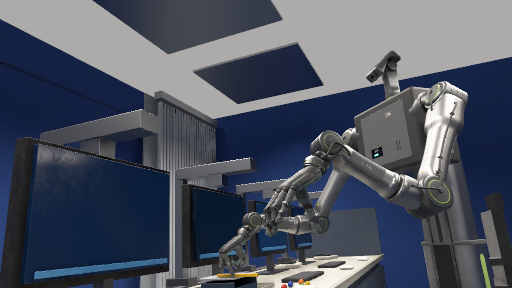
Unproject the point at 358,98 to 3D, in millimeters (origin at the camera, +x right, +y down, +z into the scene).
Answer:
(1779, -790, 6257)

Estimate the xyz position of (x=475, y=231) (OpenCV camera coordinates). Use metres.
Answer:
(0.840, 0.335, 1.379)

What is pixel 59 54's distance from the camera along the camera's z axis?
14.780 feet

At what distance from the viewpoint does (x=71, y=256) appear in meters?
1.163

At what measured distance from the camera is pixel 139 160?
5559mm

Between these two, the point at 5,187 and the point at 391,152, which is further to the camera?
the point at 5,187

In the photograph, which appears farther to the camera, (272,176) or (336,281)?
(272,176)

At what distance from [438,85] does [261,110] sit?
576.0 centimetres

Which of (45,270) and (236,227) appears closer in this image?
(45,270)

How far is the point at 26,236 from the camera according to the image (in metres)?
1.049

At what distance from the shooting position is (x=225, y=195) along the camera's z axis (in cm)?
220.0

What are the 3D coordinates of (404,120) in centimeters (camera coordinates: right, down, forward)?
(56.4, -8.9, 137.0)

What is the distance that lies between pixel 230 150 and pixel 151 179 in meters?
5.459

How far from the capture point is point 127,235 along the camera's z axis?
1403 mm

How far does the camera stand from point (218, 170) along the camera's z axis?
7.248 feet

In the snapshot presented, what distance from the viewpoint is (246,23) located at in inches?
158.15

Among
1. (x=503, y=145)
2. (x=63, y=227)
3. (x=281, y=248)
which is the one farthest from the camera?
(x=503, y=145)

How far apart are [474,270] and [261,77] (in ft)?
14.301

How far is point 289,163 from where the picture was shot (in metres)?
6.501

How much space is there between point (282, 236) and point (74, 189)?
2082mm

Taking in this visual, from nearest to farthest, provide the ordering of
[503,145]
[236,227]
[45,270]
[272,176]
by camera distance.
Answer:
[45,270], [236,227], [503,145], [272,176]

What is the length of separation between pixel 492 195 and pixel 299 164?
12.186ft

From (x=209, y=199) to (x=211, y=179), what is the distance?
22.8 cm
